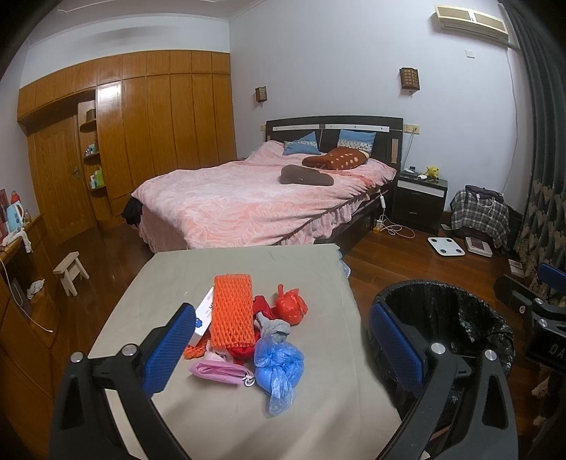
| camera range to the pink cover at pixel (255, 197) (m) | 1.00 |
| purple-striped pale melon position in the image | purple-striped pale melon not visible |
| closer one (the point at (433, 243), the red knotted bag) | red knotted bag |
